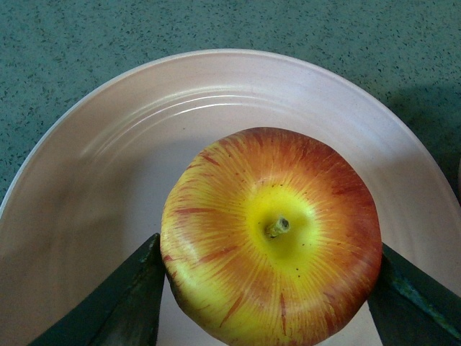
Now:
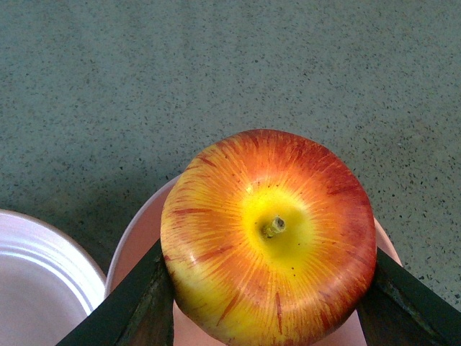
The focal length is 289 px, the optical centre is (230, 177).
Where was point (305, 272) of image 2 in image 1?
moved
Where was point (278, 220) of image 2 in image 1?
moved
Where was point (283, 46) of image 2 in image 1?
out of view
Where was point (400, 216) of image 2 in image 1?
out of view
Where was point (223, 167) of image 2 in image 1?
moved
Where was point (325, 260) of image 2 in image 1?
moved
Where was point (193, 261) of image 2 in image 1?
moved
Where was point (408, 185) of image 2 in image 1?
out of view
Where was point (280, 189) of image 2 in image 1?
moved
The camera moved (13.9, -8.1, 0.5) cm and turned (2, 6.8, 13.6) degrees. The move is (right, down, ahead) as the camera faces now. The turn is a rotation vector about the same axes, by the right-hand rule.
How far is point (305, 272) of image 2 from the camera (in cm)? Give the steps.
Same point in image 1: it moved, so can't triangulate
Depth: about 7.4 cm
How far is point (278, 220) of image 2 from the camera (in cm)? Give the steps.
Same point in image 1: it moved, so can't triangulate
Depth: about 8.1 cm
